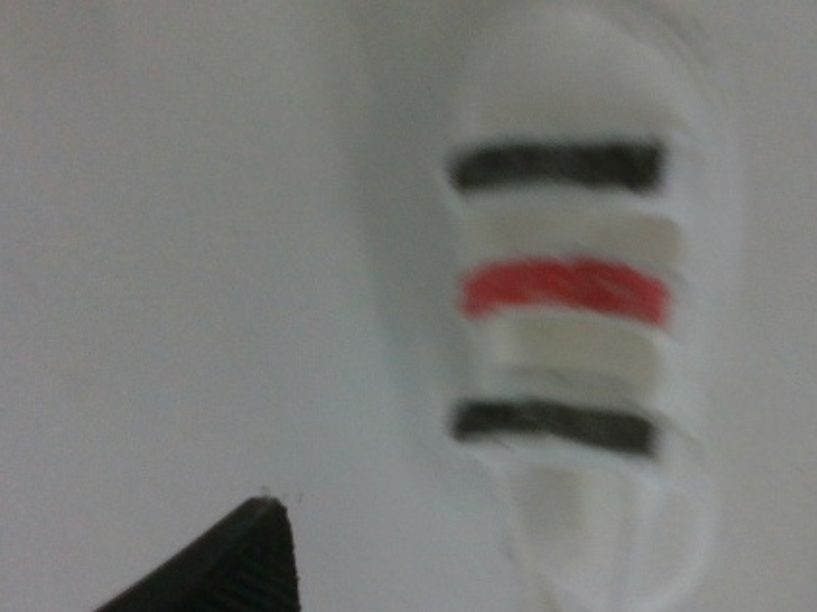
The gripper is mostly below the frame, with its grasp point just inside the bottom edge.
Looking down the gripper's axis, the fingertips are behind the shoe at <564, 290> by 4.7 centimeters.
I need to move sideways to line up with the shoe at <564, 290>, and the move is 0.4 centimeters to the right.
